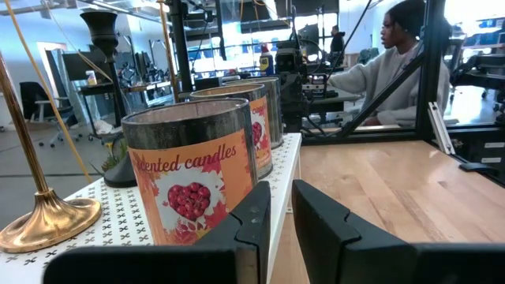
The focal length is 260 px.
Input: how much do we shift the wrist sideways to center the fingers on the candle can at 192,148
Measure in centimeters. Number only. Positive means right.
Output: -4.0
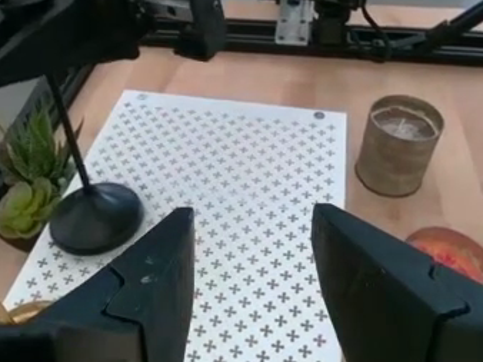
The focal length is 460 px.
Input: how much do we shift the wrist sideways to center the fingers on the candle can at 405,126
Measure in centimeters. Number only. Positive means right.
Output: 20.1
